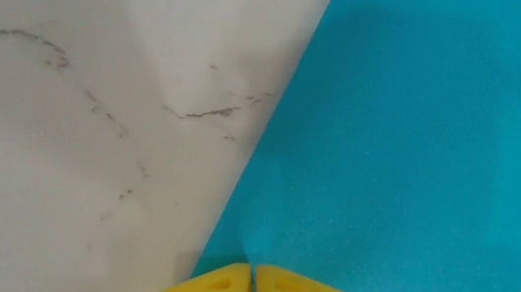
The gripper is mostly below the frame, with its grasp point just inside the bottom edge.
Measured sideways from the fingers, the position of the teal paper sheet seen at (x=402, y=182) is 0.040 meters to the right.
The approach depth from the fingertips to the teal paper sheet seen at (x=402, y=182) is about 0.021 meters.
